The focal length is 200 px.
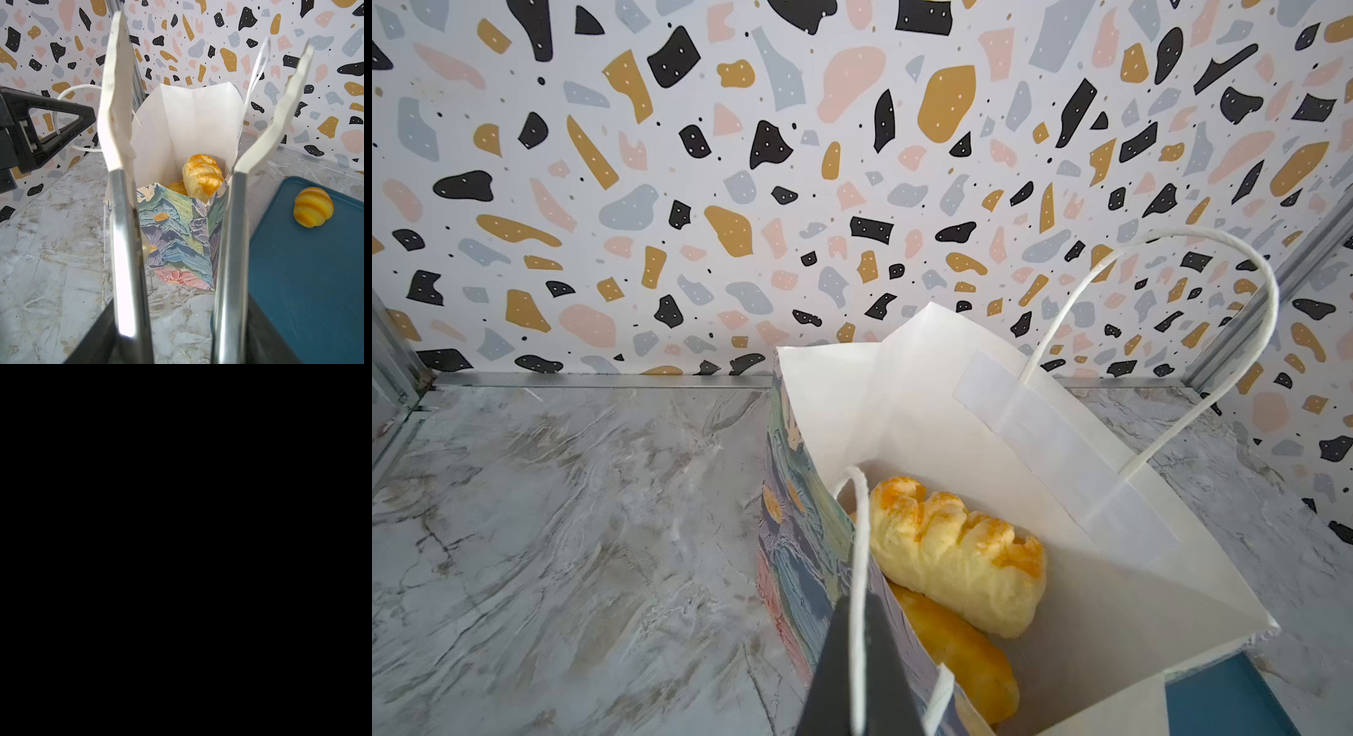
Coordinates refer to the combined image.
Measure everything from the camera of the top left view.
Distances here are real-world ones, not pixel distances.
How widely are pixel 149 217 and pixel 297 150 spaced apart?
0.520m

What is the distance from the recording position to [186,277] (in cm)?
38.0

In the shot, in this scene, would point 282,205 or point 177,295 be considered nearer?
point 177,295

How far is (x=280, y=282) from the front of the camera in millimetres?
369

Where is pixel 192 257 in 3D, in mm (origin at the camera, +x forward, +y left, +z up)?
(302, -15, -105)

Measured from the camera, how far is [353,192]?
1.524 feet

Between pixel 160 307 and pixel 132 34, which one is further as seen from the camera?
pixel 132 34

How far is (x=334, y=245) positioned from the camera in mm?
396

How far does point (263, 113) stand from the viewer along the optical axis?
0.574 m

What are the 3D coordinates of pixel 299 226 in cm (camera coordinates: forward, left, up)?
(42.6, -24.5, -8.7)

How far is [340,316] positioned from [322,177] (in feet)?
0.940

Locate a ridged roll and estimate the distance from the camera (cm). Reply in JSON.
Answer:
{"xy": [313, 206], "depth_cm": 40.6}

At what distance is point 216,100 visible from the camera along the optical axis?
30.1 cm

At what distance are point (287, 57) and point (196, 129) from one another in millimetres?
295

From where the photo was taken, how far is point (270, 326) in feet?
0.238

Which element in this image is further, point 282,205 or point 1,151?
point 282,205

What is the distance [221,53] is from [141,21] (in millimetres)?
269

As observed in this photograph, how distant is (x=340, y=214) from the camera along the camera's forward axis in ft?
1.417
